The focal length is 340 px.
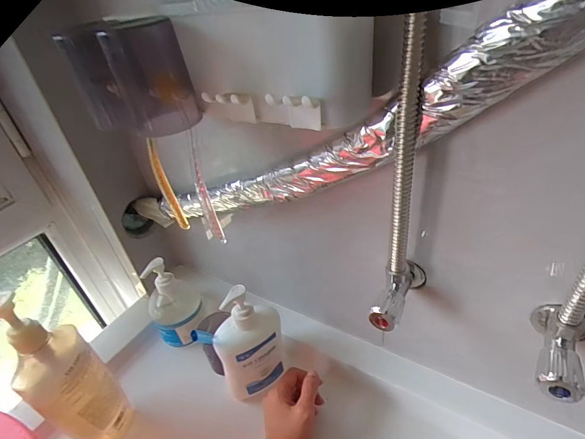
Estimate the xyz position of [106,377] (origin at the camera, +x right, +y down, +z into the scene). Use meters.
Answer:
(-0.247, 0.209, 0.455)

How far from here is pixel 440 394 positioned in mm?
451

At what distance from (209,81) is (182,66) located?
0.028 meters

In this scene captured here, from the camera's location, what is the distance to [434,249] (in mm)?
368

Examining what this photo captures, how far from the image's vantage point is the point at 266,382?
506mm

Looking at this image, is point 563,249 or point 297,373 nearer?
point 563,249

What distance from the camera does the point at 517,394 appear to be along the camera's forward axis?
1.380 feet

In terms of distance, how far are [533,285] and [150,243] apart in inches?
23.26

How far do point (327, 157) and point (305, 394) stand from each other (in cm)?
29.7

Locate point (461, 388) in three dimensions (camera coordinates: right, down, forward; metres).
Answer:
(0.223, 0.223, 0.449)

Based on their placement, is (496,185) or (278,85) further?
(496,185)

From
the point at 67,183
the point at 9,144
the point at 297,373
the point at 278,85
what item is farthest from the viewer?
the point at 67,183

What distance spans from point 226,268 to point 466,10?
0.537 meters

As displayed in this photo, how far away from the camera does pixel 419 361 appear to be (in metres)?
0.466

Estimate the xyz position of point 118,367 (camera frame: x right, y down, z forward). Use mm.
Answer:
(-292, 249, 575)

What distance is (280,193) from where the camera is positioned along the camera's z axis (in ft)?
1.311

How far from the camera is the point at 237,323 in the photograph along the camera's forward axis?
445 mm

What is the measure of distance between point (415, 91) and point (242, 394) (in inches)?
17.54

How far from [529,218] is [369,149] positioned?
0.158 m

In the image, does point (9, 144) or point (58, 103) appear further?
point (9, 144)

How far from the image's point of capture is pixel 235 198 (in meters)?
0.450

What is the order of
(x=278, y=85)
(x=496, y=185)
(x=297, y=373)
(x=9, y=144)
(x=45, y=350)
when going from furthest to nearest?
(x=9, y=144) > (x=297, y=373) > (x=45, y=350) > (x=496, y=185) > (x=278, y=85)

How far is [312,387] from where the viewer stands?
437mm
